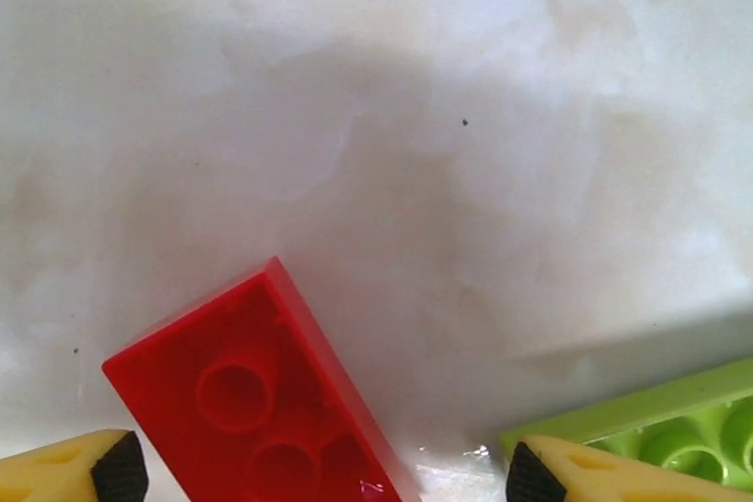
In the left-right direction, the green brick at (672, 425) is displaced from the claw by 6.6 cm to the right.
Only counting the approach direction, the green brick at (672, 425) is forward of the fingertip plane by 0.8 cm.
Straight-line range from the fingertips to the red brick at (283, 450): 0.9 cm.
